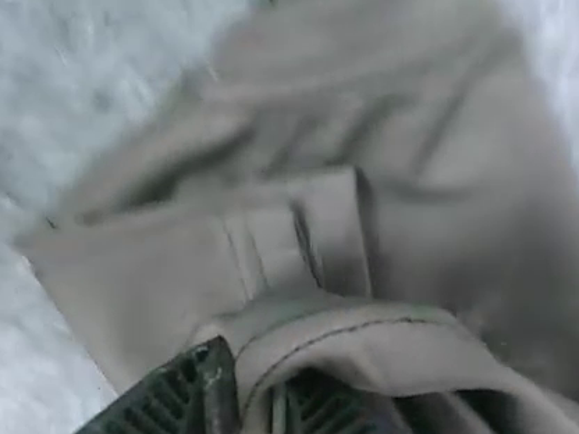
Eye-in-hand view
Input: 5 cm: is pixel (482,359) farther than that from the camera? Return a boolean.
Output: True
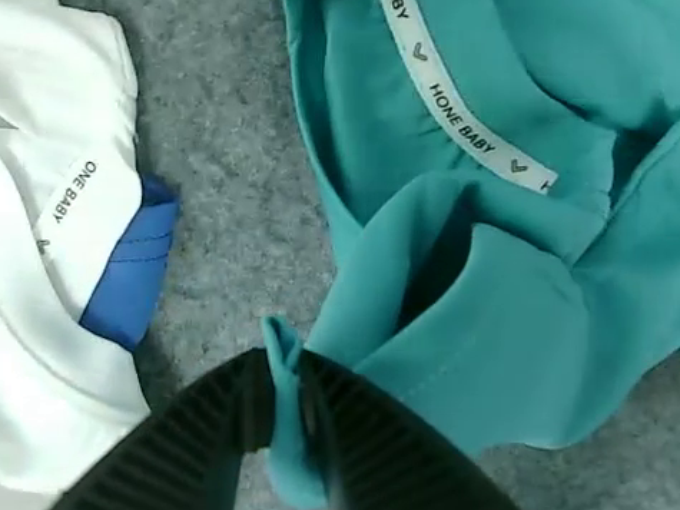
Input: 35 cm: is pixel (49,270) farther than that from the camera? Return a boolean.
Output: False
